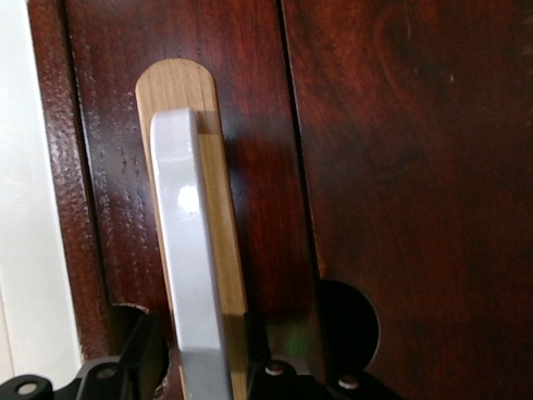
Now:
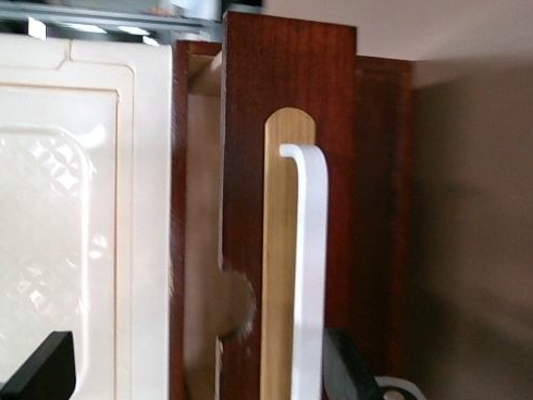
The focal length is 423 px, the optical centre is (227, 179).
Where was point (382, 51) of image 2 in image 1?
out of view
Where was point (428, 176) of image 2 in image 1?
out of view
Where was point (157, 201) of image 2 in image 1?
[37, 240]
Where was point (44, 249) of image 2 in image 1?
out of view
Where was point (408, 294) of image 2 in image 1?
out of view
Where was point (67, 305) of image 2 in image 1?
out of view
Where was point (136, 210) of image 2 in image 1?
[2, 261]
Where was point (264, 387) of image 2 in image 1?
out of view
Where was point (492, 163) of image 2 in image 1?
out of view
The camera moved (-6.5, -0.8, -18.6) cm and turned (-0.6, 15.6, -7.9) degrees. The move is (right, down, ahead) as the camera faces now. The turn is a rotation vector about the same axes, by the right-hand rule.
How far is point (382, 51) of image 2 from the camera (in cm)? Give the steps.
Same point in image 1: out of view, so can't triangulate
Depth ~ 39.5 cm
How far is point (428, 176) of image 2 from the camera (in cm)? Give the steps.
Same point in image 1: out of view, so can't triangulate
Depth ~ 33.4 cm
